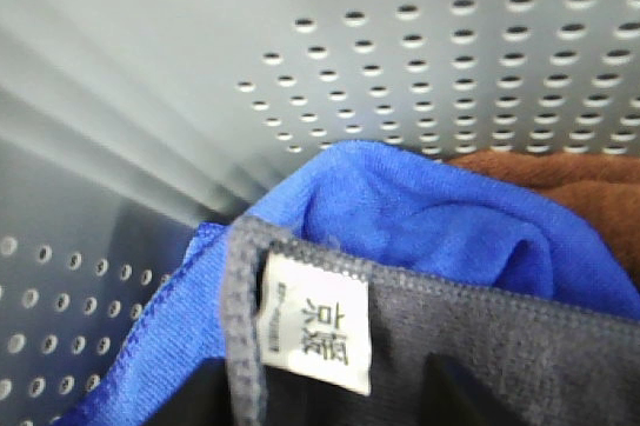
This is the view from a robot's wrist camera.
Which direction along the image's vertical axis must the gripper shift to point at the white sewn label seen at column 312, row 321? Up, in its own frame.
How far forward, along the gripper's axis, is the white sewn label seen at column 312, row 321 from the tips of the jaws? Use cm. A rough figure will do. 1cm forward.
